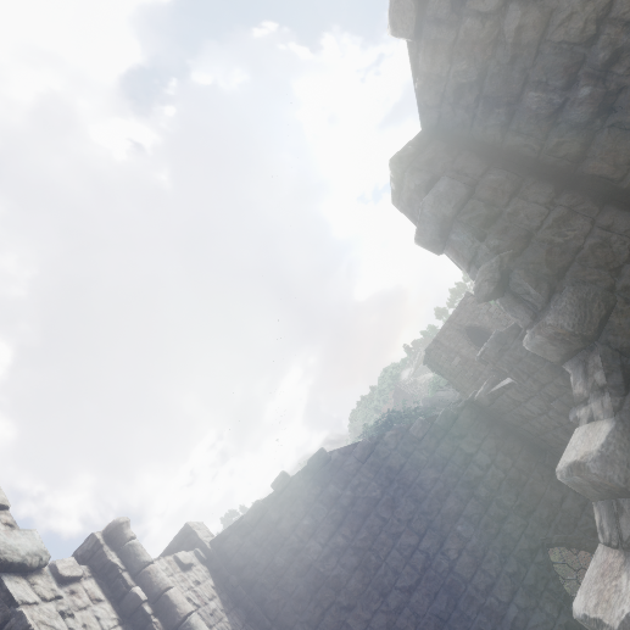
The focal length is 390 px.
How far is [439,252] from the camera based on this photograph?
5809mm

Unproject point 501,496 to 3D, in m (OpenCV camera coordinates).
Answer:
(5.27, 5.13, 11.94)

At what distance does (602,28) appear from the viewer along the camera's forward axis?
3854 millimetres

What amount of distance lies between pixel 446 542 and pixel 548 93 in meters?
11.3

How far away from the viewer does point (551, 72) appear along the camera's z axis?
4.40m

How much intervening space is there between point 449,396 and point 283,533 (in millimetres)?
51024

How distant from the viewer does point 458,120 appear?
5.53m

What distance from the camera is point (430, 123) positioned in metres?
5.85

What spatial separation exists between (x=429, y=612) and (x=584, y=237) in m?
10.5

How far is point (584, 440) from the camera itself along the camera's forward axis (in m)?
4.22

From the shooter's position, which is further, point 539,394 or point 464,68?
point 539,394

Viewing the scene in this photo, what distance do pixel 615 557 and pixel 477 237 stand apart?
3413 millimetres

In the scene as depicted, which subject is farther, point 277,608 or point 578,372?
point 277,608

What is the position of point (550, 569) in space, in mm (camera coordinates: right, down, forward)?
(6079, 6588, 11116)

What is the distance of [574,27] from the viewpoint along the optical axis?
397 cm

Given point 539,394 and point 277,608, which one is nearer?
point 539,394

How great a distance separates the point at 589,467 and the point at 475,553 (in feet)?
30.3

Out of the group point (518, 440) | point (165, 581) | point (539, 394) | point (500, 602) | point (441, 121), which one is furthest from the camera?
point (518, 440)

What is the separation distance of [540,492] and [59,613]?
12076mm

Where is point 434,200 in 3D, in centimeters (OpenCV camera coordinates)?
(159, -157, 530)

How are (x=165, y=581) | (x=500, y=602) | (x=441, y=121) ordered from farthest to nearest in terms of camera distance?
(x=500, y=602)
(x=165, y=581)
(x=441, y=121)

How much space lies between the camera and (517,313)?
5.11 metres

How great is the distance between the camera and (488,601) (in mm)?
10904
